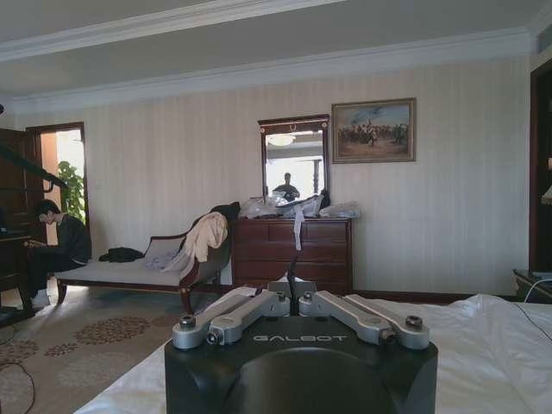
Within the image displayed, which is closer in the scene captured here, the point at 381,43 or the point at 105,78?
the point at 381,43

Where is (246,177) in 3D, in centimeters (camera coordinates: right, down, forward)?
(-28.7, -36.5, 378.4)

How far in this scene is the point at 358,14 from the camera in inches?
104.68

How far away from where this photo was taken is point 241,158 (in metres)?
3.784

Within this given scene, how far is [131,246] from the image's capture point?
4.250 m

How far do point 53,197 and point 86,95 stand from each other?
61.98 inches

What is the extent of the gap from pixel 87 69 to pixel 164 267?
2.292 meters

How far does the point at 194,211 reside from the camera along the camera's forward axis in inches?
156.73

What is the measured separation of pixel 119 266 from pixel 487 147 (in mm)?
3920

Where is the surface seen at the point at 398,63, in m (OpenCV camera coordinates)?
(1.246, -1.439, 3.291)

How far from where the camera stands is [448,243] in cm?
327.3

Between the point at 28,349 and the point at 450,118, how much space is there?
4112mm

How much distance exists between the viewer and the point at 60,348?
254.8 cm

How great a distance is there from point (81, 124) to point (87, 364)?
3.206 meters

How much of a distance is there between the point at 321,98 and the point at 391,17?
3.279ft

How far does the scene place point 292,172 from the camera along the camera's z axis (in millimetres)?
3592

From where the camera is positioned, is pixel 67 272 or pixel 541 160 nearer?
pixel 541 160

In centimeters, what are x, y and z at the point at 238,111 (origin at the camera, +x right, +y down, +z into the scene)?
(-37.3, -109.6, 376.6)

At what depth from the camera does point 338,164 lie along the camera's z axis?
11.498ft

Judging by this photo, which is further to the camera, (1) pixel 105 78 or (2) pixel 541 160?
(1) pixel 105 78

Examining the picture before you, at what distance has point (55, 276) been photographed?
357.9cm
